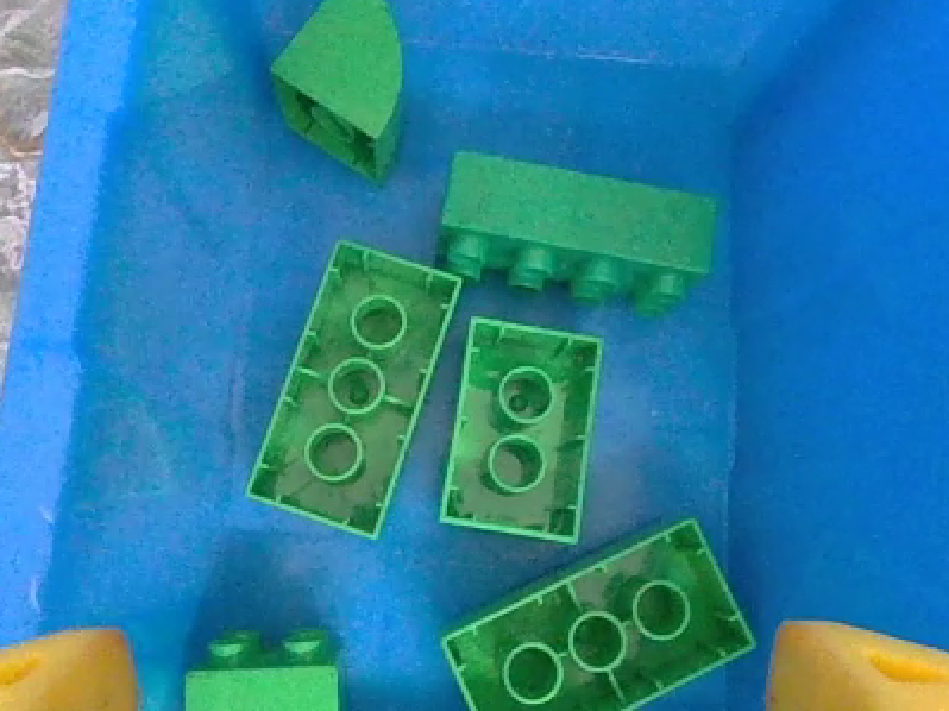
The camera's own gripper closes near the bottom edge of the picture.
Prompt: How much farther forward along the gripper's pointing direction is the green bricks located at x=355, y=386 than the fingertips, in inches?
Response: About 4.8 in

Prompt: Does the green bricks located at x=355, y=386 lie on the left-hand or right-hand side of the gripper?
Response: Left

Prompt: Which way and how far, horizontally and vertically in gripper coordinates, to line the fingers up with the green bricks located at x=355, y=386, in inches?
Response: 0.8 in to the left, 1.4 in down

